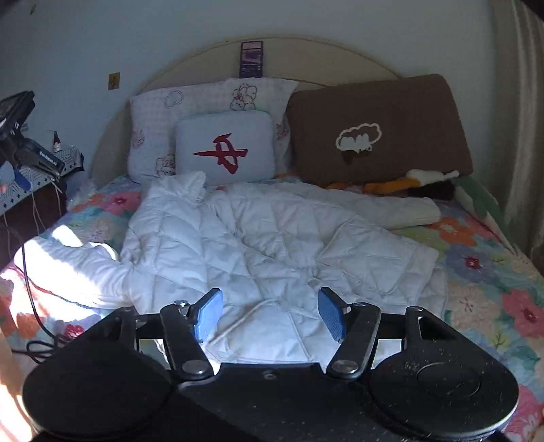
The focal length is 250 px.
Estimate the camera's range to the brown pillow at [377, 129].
~0.68 metres

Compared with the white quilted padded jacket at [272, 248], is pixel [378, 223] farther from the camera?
yes

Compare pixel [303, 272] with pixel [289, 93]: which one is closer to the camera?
pixel [303, 272]

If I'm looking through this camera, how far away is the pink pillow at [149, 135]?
~0.79 metres

